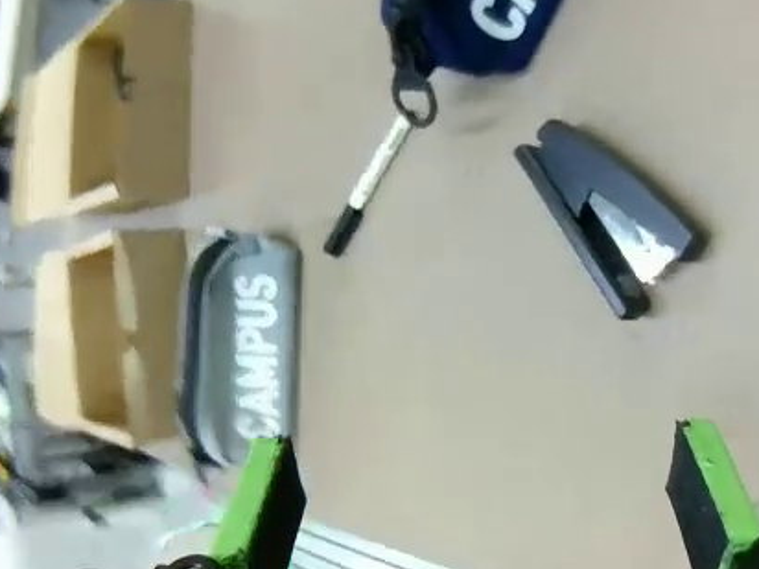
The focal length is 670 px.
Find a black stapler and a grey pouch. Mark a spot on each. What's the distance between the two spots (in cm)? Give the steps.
Black stapler: pixel (625, 234), depth ≈ 35.8 cm
Grey pouch: pixel (242, 302), depth ≈ 56.8 cm
Gap in the image plane ≈ 27.9 cm
Depth gap = 56.8 − 35.8 = 21.0 cm
Distance = √(gap in the image plane² + depth gap²) = √(27.9² + 21.0²) = 34.9 cm
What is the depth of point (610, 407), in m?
0.389
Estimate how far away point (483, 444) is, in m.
0.453
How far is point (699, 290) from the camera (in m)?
0.352
